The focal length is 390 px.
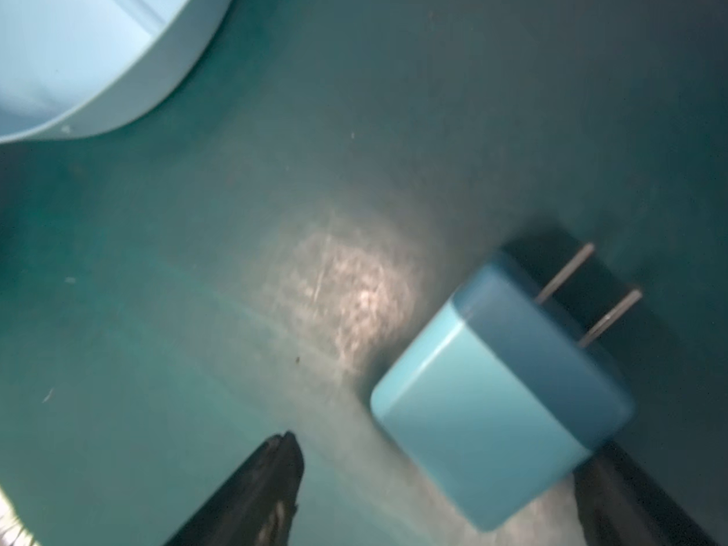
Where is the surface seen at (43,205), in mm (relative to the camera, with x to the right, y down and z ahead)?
(-114, -23, 160)

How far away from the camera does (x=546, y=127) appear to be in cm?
9.3

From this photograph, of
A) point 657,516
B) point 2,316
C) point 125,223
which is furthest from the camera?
point 2,316

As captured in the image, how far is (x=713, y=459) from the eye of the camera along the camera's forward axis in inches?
3.43

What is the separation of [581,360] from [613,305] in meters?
0.03

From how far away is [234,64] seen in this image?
0.411 ft

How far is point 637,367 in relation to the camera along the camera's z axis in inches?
3.60

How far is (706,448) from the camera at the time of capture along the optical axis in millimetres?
87

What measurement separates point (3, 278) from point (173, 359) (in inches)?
3.13

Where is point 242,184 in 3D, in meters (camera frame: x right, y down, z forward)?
(-0.037, -0.026, 0.129)

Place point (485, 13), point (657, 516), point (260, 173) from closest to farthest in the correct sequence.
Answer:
point (657, 516) → point (485, 13) → point (260, 173)

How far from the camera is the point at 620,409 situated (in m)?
0.08

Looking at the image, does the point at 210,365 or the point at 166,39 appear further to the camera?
the point at 210,365

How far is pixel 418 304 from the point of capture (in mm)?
112

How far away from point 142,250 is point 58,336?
5.0 centimetres

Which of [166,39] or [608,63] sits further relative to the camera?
[166,39]

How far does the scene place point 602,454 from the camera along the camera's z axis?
82mm

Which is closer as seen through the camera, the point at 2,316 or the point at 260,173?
the point at 260,173

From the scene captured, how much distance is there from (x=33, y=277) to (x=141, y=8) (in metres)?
0.10

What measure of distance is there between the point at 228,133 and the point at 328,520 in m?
0.12

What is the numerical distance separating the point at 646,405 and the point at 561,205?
0.172 ft

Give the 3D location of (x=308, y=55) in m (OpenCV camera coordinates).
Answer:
(-0.015, -0.060, 0.116)

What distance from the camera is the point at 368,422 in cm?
12.2
